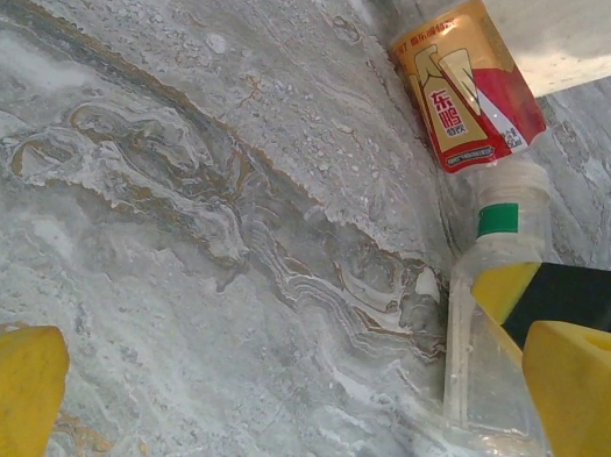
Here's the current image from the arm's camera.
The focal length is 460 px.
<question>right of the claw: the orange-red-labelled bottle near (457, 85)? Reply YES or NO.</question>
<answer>YES</answer>
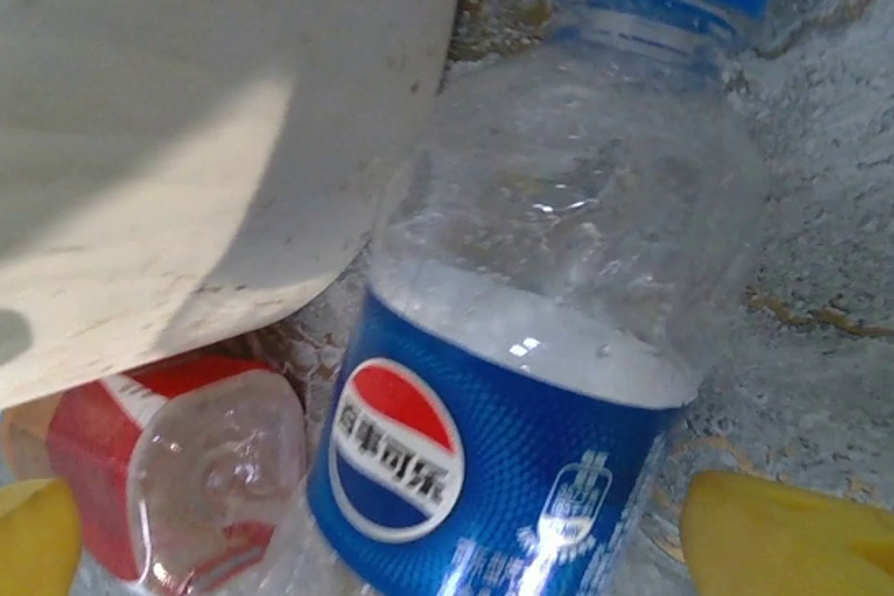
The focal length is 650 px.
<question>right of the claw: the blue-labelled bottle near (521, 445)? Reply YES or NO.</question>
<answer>YES</answer>
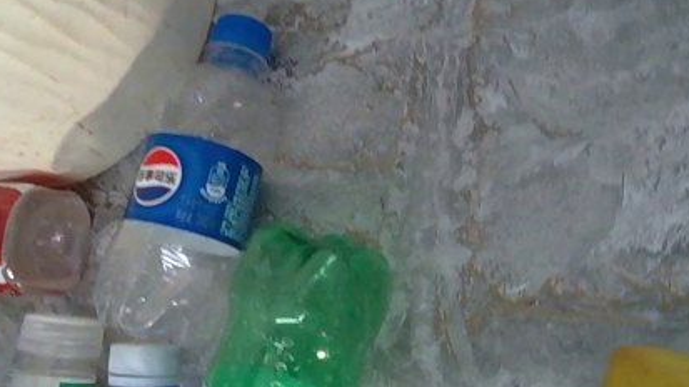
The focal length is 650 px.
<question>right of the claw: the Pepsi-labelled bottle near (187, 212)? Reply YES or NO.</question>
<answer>NO</answer>
